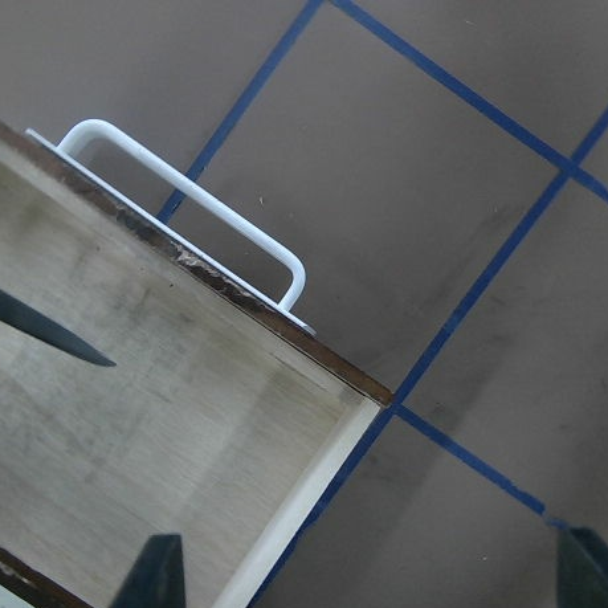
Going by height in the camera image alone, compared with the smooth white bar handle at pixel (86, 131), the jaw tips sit lower.
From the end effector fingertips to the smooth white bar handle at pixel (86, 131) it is 0.309 m.
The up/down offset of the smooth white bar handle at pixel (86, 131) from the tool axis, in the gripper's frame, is 0.150 m up.
